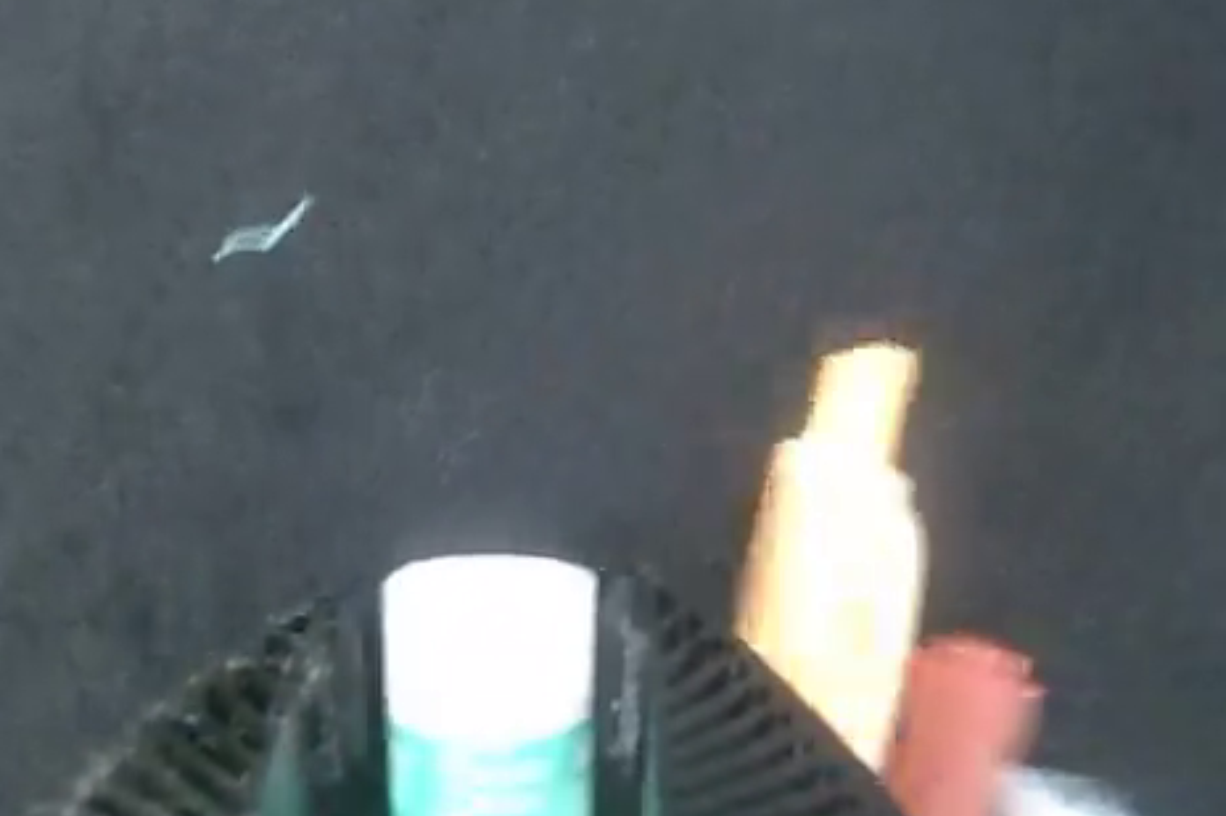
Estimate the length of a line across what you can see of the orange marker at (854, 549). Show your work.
True span: about 1.8 cm
Opposite edges: (753, 525), (925, 566)
Apparent span = sqrt((925 - 753)^2 + (566 - 525)^2) = 177 px
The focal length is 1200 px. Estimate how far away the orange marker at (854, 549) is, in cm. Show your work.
Depth = focal length * true span / apparent span = 1200 * 1.8 / 177 = 12.2 cm
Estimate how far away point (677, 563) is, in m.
0.127
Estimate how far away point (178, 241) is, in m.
0.117
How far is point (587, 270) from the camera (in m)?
0.122
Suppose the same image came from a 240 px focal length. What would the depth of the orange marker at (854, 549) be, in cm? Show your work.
Depth = focal length * true span / apparent span = 240 * 1.8 / 177 = 2.4 cm
